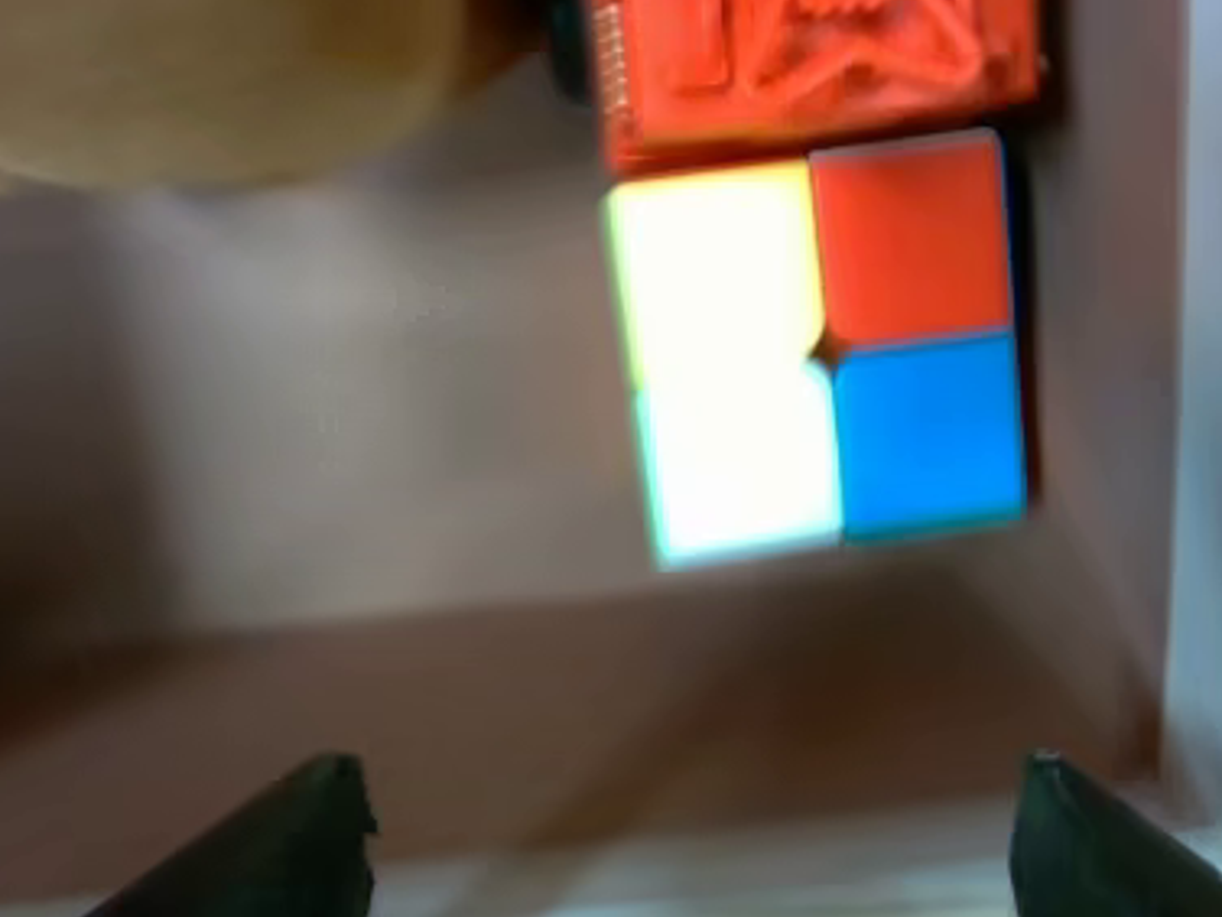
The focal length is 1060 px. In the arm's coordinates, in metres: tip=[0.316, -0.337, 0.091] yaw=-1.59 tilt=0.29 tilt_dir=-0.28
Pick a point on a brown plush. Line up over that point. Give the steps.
Brown plush: pixel (50, 11)
Spot straight below the gripper: (649, 527)
Offset right in the image ≈ -0.060 m
Offset up in the image ≈ 0.070 m
Image right, in the arm's axes = (cos(yaw), sin(yaw)) = (cos(-1.59), sin(-1.59)) = (-0.019, -1.000)
Image up, in the arm's axes = (-sin(yaw), cos(yaw)) = (1.000, -0.019)
Move = offset right × image right + offset up × image up = -0.060 × (-0.019, -1.000) + 0.070 × (1.000, -0.019) = (0.071, 0.059) m
New position = tip + move = (0.316, -0.337) + (0.071, 0.059) = (0.387, -0.278) m
Length of the move = √(0.071² + 0.059²) = 0.092 m
Lined up before moving (within 0.02 m)? 0.092 ≥ 0.02, so no
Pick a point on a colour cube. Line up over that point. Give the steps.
Colour cube: pixel (814, 268)
Spot straight below the gripper: (649, 527)
Offset right in the image ≈ 0.017 m
Offset up in the image ≈ 0.046 m
Image right, in the arm's axes = (cos(yaw), sin(yaw)) = (cos(-1.59), sin(-1.59)) = (-0.019, -1.000)
Image up, in the arm's axes = (-sin(yaw), cos(yaw)) = (1.000, -0.019)
Move = offset right × image right + offset up × image up = 0.017 × (-0.019, -1.000) + 0.046 × (1.000, -0.019) = (0.046, -0.018) m
New position = tip + move = (0.316, -0.337) + (0.046, -0.018) = (0.362, -0.355) m
Length of the move = √(0.046² + (-0.018)²) = 0.049 m
Lined up before moving (within 0.02 m)? 0.049 ≥ 0.02, so no
